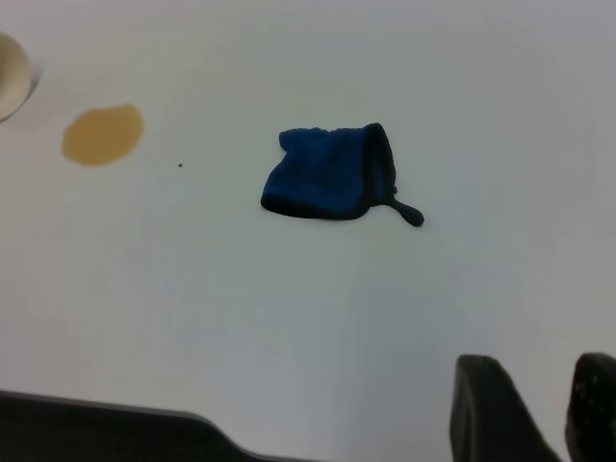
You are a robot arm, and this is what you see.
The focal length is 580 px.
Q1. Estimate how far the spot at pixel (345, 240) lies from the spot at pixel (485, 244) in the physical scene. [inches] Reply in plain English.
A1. Straight line: 5.1 inches.

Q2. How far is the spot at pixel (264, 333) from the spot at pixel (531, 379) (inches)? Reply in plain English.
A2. They're about 8.6 inches apart.

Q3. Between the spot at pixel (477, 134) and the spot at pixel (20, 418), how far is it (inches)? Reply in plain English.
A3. 19.5 inches

